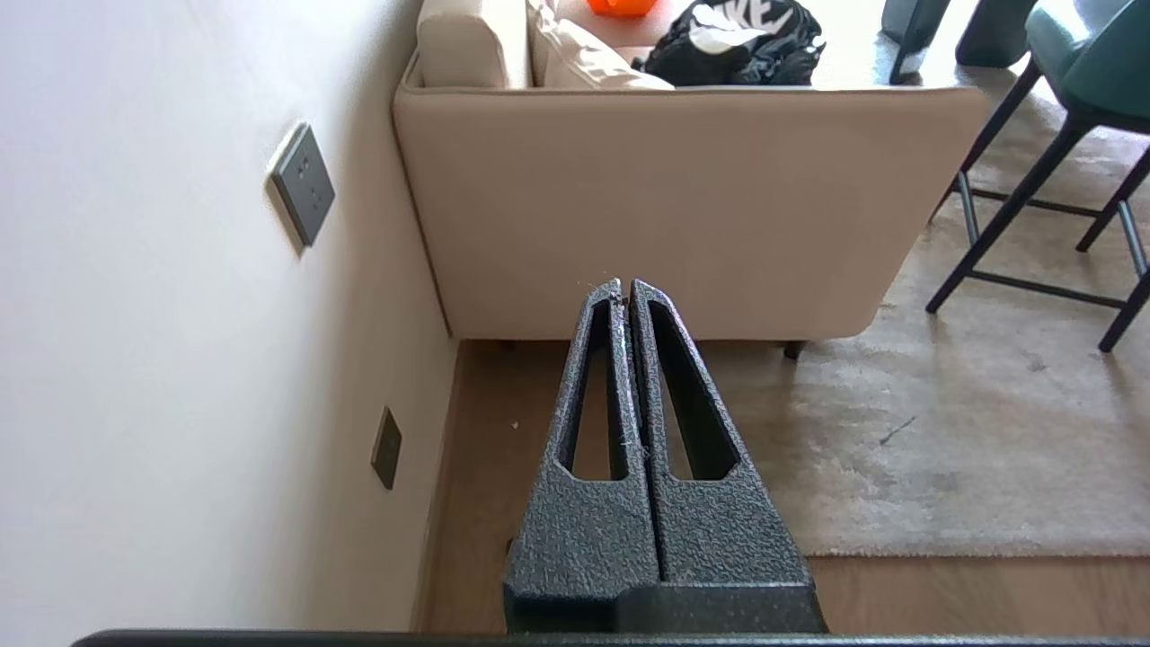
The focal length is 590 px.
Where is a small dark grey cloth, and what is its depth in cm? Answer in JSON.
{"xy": [737, 41], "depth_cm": 117.1}
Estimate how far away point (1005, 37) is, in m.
2.161
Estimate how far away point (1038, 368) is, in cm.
130.6
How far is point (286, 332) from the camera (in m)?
0.513
